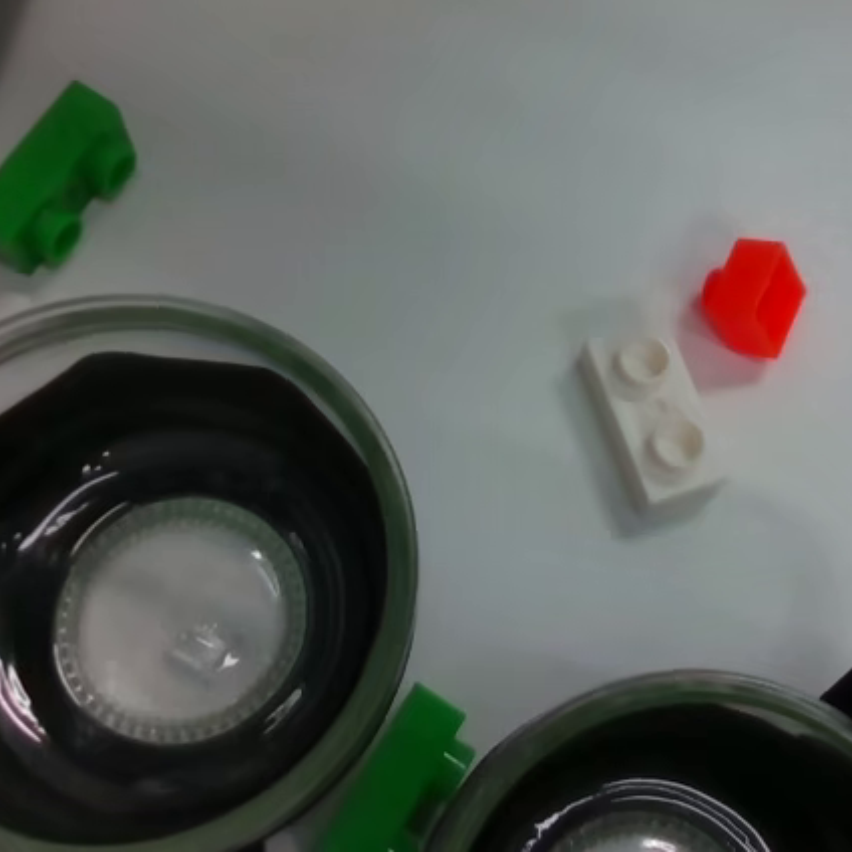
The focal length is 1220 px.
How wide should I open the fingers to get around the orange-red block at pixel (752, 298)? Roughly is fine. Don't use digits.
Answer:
two centimetres
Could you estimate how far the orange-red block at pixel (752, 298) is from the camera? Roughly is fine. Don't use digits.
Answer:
twenty-two centimetres
